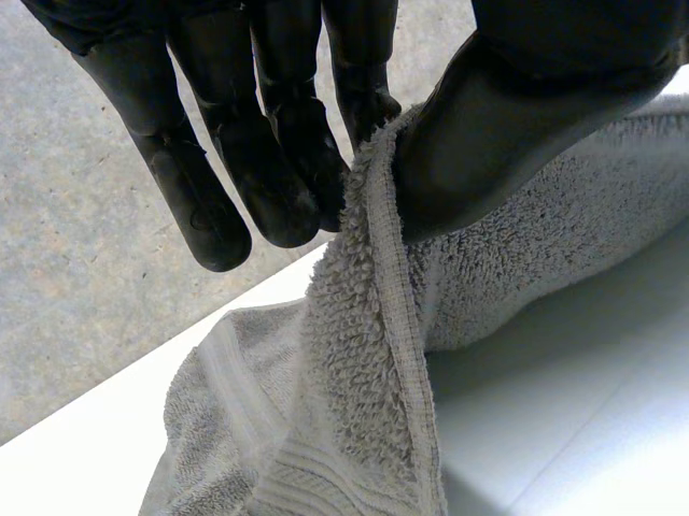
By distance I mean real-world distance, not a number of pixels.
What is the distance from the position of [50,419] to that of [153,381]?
0.169 m

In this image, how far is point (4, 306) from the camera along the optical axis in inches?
20.78

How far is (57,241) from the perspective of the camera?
546 mm

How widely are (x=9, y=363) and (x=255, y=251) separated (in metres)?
0.349

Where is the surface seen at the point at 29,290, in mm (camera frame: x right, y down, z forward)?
(-406, 38, 538)

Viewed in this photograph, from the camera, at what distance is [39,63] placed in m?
0.523

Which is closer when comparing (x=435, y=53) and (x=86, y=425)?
(x=86, y=425)

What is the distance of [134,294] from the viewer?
0.592 meters

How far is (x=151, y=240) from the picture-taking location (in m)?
0.596

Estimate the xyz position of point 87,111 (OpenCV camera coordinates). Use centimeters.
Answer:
(-33.8, -19.8, 54.9)

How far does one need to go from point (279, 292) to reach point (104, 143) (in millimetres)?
307

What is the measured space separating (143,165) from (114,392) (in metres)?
0.305

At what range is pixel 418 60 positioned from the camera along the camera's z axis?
0.763m

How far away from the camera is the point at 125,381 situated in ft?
1.772

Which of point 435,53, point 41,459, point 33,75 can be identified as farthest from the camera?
point 435,53

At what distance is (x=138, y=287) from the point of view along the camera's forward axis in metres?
0.593

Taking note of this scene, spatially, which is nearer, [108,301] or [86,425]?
[86,425]

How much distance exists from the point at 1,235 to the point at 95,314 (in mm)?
145

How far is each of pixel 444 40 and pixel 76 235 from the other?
69.8 centimetres

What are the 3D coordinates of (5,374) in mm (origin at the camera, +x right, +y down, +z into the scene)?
(-433, 145, 534)

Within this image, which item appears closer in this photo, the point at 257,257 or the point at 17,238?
the point at 17,238

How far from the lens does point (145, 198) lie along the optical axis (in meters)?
0.588

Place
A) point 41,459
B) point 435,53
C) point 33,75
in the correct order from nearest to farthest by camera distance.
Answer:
point 41,459, point 33,75, point 435,53
